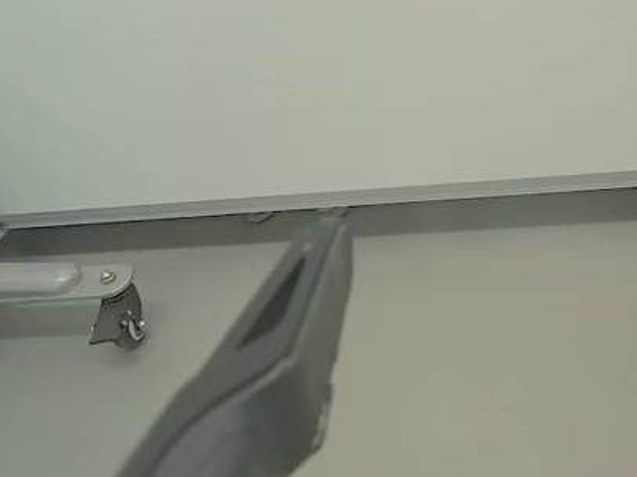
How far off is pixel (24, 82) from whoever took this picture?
Approximately 86.3 centimetres
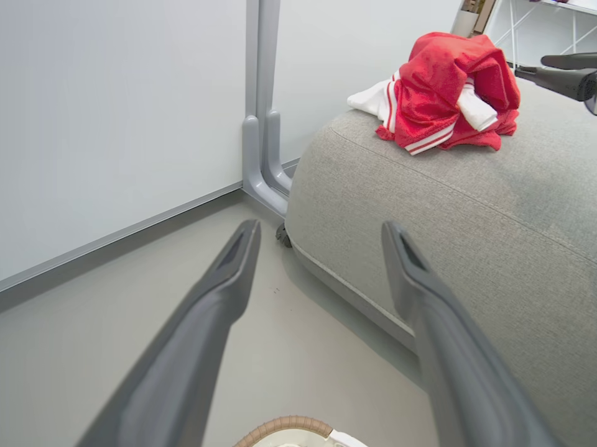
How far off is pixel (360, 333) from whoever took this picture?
Approximately 55.9 centimetres
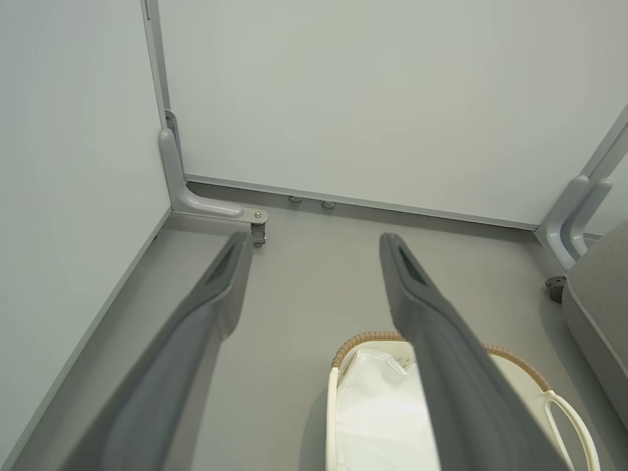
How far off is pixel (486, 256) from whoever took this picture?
Approximately 83.9 centimetres
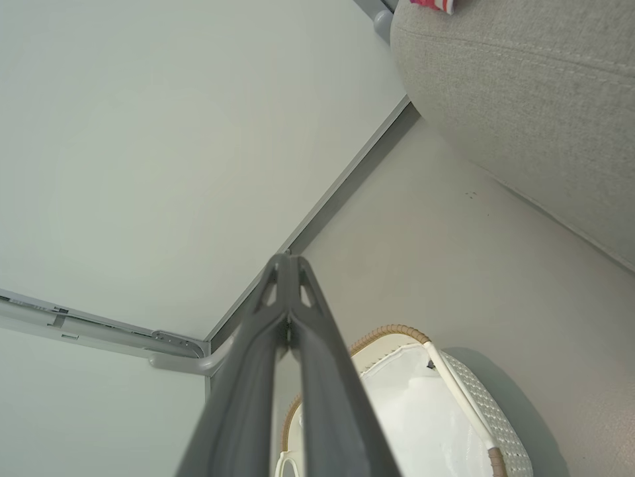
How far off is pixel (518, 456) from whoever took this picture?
Approximately 33.6 centimetres
